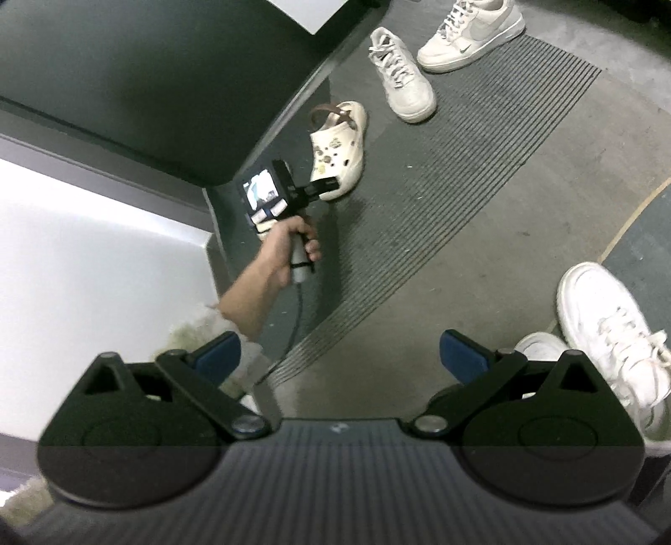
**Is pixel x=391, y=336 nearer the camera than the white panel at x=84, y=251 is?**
Yes

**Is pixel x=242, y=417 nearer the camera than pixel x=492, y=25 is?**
Yes

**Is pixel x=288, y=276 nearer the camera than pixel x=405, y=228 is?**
Yes

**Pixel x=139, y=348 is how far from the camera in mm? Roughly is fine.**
~540 millimeters

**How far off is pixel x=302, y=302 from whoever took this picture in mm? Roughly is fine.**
~640 millimeters

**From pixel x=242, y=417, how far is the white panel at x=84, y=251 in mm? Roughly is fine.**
~811 millimeters

